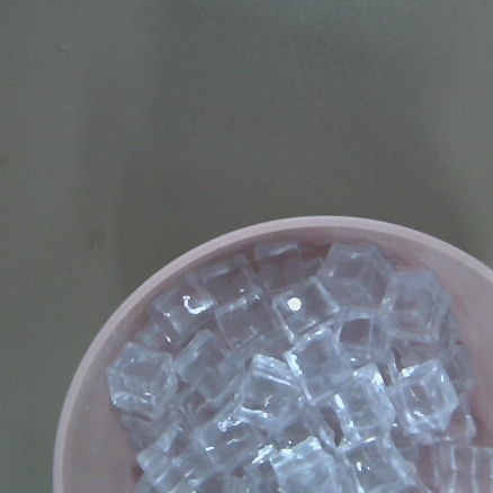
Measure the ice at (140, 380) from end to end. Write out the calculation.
Actual size ~ 3.1 cm
Edge pixels: (107, 369), (174, 392)
Size in the image = sqrt((174 - 107)**2 + (392 - 369)**2) = 71 px
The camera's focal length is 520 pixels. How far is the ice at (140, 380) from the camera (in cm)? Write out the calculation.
Depth = focal length * actual size / size in the image = 520 * 3.1 / 71 = 22.7 cm
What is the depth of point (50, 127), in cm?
28.2
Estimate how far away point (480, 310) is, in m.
0.210
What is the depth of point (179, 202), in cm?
28.4
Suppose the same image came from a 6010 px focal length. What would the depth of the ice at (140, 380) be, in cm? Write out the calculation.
Depth = focal length * actual size / size in the image = 6010 * 3.1 / 71 = 262.4 cm
